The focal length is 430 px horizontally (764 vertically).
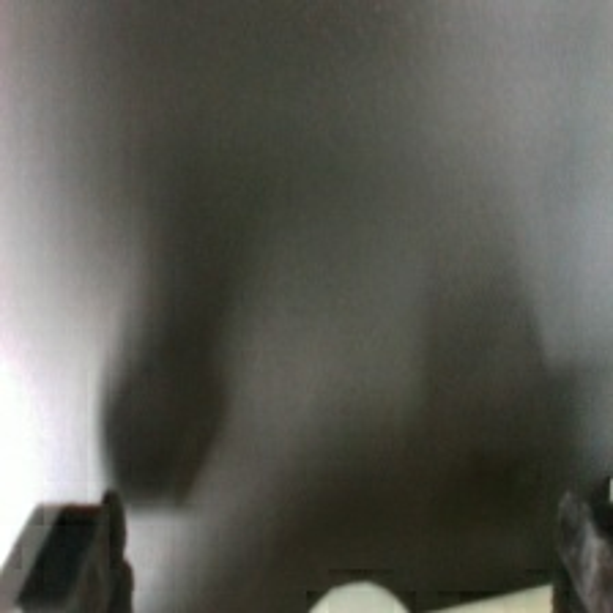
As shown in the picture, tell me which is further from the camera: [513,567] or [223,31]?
[513,567]

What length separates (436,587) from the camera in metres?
0.099

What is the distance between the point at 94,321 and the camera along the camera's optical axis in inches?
3.18

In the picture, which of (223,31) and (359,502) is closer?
(223,31)

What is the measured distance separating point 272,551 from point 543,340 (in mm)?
61

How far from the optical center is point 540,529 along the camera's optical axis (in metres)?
0.097

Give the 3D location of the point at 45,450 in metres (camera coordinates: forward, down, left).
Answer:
(0.085, 0.016, 0.052)

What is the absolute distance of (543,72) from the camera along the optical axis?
77 millimetres

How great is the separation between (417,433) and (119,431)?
60 mm

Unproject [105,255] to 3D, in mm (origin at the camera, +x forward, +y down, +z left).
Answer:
(78, -5, 37)

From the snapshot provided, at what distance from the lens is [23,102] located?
0.236 feet

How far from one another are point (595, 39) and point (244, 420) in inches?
2.97

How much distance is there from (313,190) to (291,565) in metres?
0.047

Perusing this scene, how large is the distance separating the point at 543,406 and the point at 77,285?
93 millimetres

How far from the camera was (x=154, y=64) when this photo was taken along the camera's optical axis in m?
0.072

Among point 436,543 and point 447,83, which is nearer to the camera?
point 447,83

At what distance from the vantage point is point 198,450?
0.088 metres

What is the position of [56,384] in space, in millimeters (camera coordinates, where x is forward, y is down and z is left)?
(83, 9, 49)

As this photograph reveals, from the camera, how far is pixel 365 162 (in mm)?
78

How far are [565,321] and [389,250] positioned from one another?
0.037 meters

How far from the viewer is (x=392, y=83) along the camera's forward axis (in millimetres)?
75
